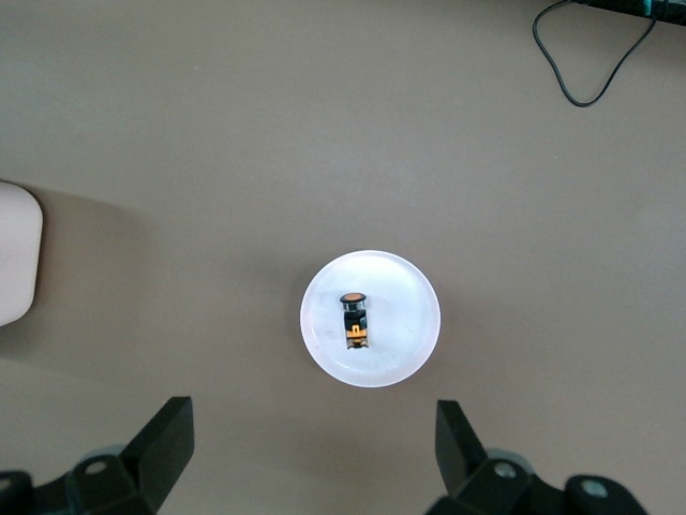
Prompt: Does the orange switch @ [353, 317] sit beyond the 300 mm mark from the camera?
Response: yes

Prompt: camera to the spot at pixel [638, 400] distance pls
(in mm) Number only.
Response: 552

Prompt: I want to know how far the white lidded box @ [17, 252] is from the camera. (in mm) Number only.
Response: 536

